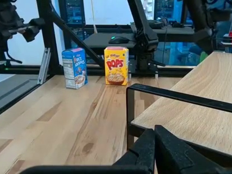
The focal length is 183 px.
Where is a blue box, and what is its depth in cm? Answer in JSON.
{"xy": [74, 68], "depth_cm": 58.0}
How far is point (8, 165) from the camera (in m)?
0.300
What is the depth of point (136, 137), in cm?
16.5
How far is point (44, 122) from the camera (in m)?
0.424
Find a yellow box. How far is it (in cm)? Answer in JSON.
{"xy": [115, 66], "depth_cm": 62.2}
